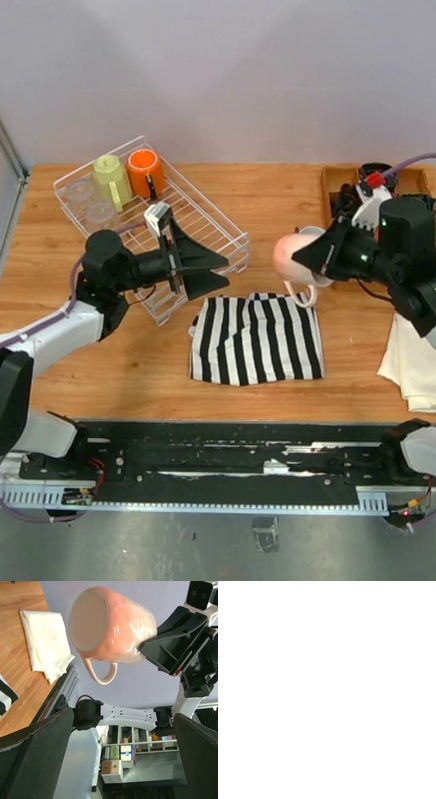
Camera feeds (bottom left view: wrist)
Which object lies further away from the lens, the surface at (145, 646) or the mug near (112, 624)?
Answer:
surface at (145, 646)
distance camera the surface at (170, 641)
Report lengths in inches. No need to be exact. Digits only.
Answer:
10
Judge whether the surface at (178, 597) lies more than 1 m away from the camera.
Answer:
nope
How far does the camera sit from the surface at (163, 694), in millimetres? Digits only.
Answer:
879
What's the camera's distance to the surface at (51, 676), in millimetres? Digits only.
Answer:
572
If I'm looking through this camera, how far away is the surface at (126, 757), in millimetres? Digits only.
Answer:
3939
